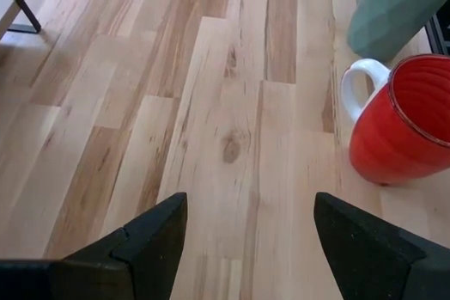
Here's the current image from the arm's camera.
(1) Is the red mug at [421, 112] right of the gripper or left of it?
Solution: right
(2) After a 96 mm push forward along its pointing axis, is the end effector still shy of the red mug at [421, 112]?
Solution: Yes
